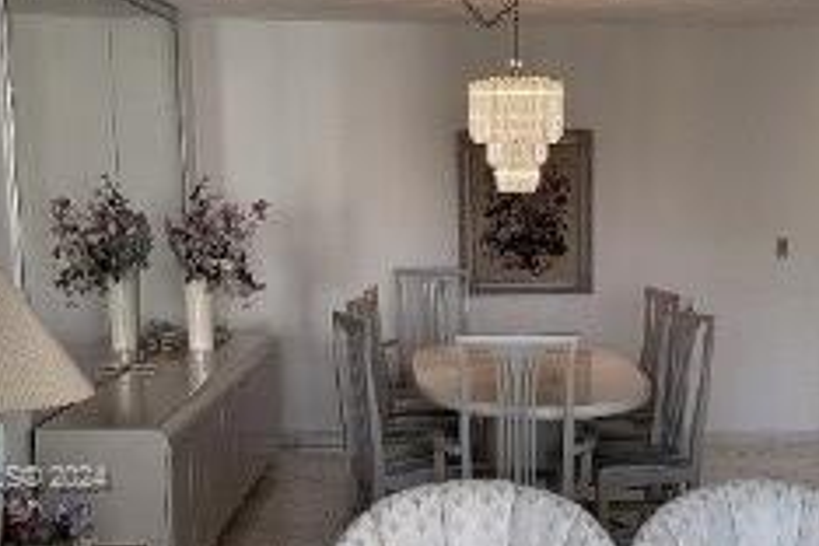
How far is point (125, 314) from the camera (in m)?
6.352
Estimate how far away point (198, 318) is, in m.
6.938
